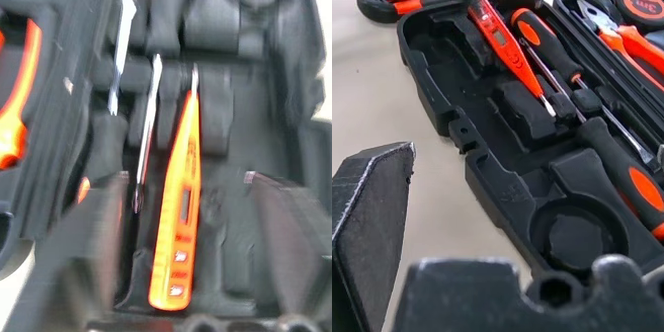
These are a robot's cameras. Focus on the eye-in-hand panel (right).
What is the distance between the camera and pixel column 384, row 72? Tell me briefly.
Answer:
Close to 11.9 inches.
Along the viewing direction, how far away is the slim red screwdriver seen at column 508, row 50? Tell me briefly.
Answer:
It's roughly 11.5 inches from the lens.
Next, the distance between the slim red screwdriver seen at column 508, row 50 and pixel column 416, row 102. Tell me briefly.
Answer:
About 3.1 inches.
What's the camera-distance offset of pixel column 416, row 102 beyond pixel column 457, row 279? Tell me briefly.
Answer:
Around 9.4 inches, I think.
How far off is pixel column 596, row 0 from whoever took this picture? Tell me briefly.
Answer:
Roughly 14.5 inches from the viewpoint.
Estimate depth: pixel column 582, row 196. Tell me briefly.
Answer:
Depth: 9.4 inches.
